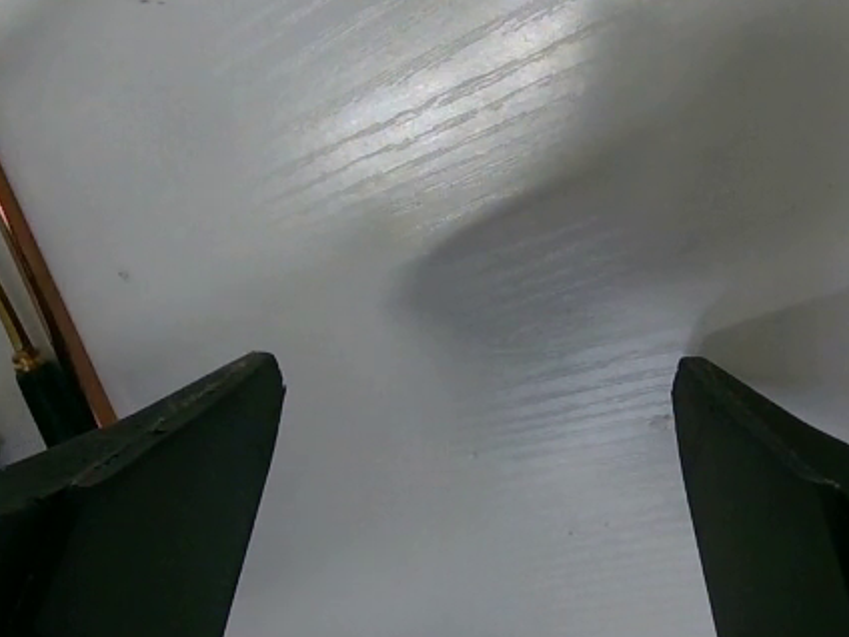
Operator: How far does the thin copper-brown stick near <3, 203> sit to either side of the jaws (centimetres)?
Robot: left by 12.9
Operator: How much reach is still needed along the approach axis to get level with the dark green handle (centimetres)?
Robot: 3.2
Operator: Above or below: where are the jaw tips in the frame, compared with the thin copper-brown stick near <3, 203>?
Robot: below
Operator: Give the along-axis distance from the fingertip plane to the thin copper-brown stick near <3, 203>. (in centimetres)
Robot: 6.6
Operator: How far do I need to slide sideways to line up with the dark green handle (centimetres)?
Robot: left by 12.3
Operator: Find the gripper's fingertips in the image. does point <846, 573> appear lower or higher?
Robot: lower
